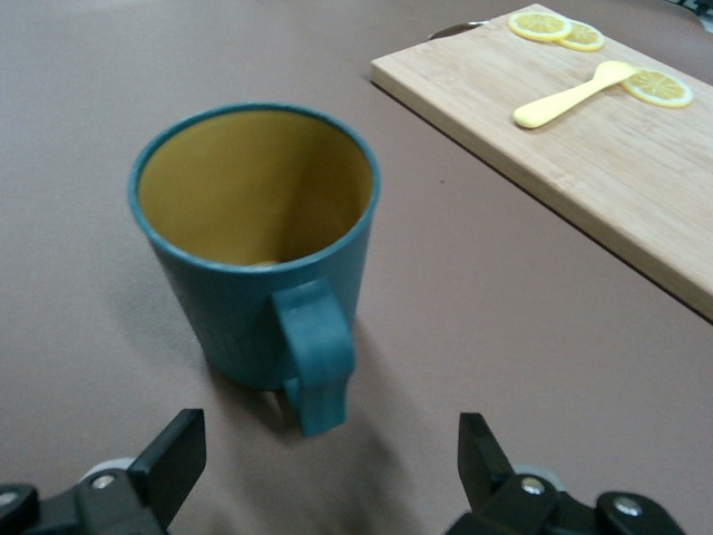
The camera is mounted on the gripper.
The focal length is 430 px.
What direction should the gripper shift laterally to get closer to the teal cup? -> left
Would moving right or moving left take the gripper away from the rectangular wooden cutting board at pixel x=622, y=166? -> left
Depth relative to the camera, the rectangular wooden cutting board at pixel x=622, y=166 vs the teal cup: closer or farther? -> farther
